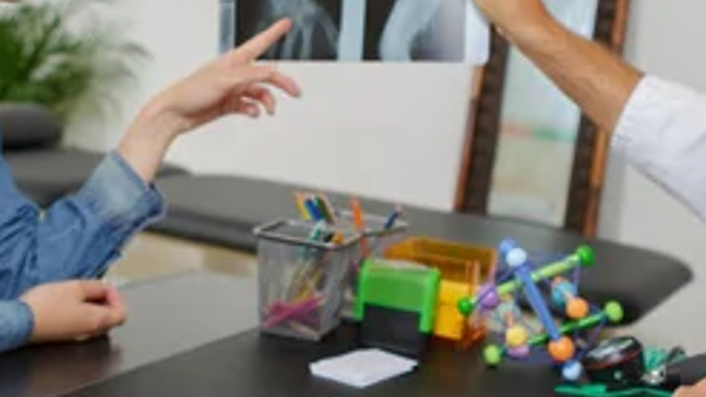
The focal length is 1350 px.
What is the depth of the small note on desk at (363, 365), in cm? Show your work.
Edge pixels: (309, 369), (417, 363)
True span ≈ 10.6 cm
Span in pixels = √((417 − 309)² + (369 − 363)²) = 108 px
Distance from the camera = focal length × true span / span in pixels = 1350 × 10.6 / 108 = 132.5 cm
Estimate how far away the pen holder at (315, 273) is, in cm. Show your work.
Edge pixels: (309, 222), (309, 341)
True span ≈ 12.7 cm
Span in pixels = 341 − 222 = 119 px
Distance from the camera = focal length × true span / span in pixels = 1350 × 12.7 / 119 = 144.1 cm
